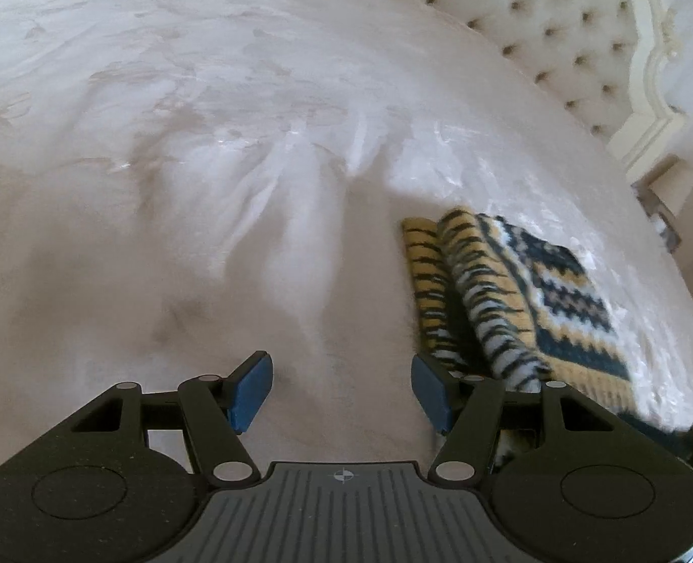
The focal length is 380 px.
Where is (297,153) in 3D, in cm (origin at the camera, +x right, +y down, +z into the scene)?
(-3.3, -8.7, 24.5)

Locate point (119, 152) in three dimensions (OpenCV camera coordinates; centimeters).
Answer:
(-12.1, -6.8, 16.6)

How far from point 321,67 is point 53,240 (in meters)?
0.338

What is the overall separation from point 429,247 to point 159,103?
0.203 meters

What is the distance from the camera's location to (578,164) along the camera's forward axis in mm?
737

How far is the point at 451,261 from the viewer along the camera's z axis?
235 millimetres

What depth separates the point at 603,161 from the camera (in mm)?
926

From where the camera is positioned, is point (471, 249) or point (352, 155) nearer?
point (471, 249)

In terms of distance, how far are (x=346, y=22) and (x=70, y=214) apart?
577 mm

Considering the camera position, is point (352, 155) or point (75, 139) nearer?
point (75, 139)

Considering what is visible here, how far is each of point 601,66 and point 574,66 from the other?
0.116m

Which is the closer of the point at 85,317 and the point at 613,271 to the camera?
the point at 85,317

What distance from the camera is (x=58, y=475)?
48 mm

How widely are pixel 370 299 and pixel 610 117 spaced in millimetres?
1430

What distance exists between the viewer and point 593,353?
22.3cm

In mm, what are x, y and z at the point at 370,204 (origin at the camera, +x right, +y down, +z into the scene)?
(16, -52, 252)

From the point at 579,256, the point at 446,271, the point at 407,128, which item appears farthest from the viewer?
the point at 579,256

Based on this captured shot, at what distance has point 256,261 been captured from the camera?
176mm

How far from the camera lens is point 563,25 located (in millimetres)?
853

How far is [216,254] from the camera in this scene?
0.166 metres

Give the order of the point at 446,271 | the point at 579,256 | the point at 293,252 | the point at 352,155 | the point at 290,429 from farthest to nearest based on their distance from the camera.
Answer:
the point at 579,256, the point at 352,155, the point at 446,271, the point at 293,252, the point at 290,429

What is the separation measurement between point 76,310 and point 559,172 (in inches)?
30.08

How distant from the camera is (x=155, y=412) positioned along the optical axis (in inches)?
3.29
